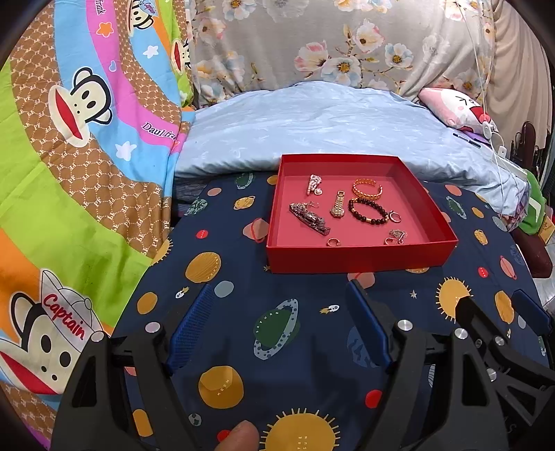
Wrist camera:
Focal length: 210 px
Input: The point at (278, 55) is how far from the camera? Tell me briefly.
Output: That's 83.8 centimetres.
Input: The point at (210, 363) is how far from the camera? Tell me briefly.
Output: That's 17.5 centimetres.
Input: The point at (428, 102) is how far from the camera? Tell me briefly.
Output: That's 77.1 centimetres.
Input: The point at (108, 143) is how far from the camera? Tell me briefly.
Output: That's 34.5 centimetres.
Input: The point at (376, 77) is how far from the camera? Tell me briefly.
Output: That's 86.3 centimetres.
